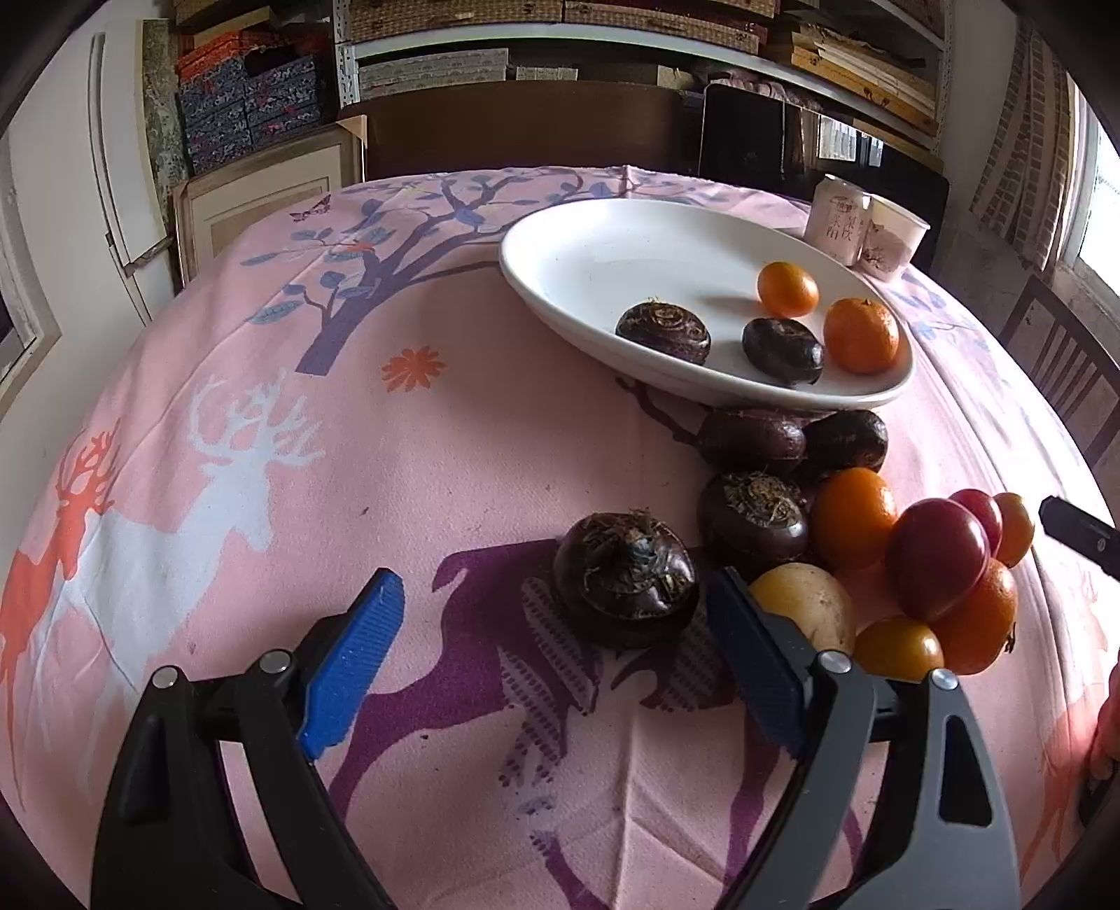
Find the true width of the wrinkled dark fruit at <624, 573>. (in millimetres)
It measures about 40 mm.
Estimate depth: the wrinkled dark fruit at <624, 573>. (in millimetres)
109 mm from the camera.
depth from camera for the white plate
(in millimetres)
Roughly 262 mm from the viewpoint.
